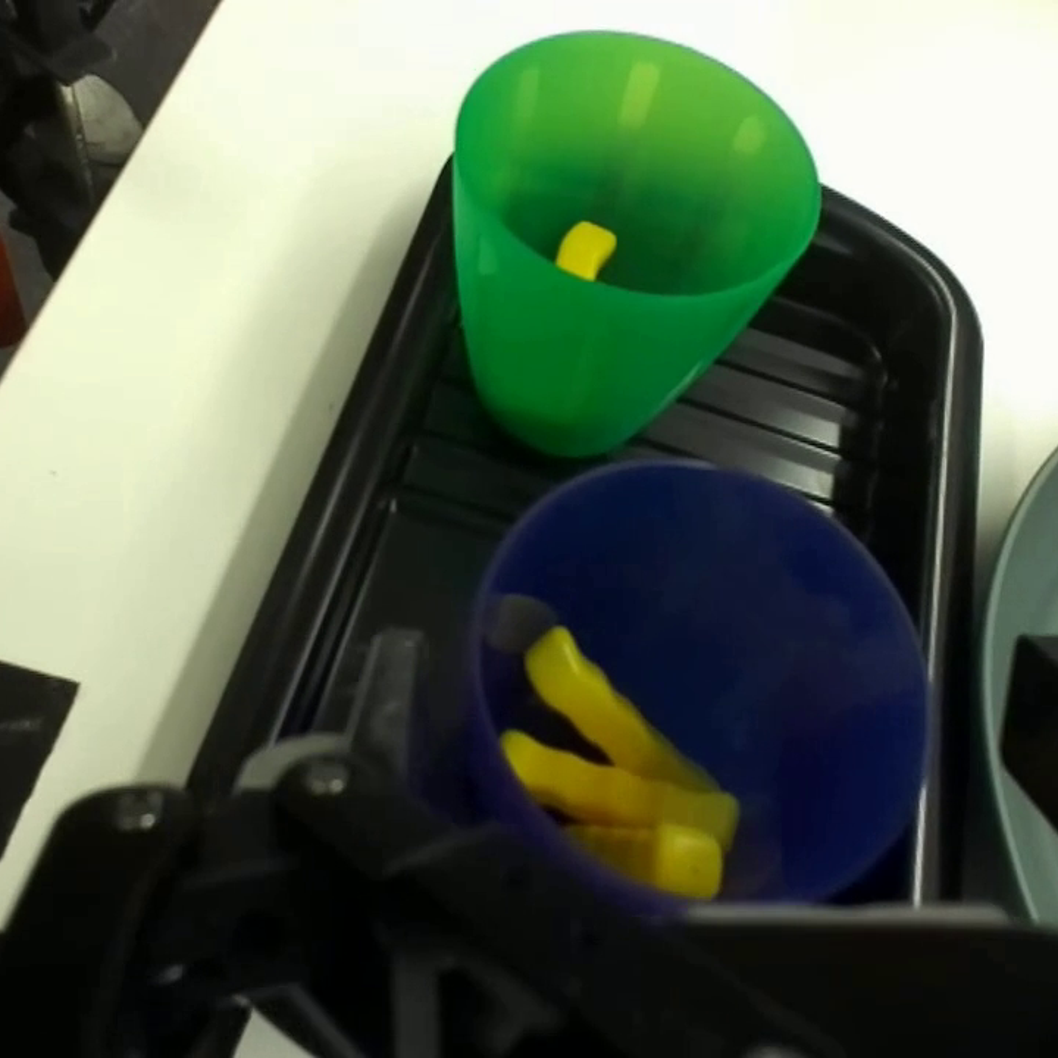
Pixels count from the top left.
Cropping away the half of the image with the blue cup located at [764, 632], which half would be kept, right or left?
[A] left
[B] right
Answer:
[A] left
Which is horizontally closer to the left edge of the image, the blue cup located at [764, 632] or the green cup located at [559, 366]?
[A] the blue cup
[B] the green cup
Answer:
[B] the green cup
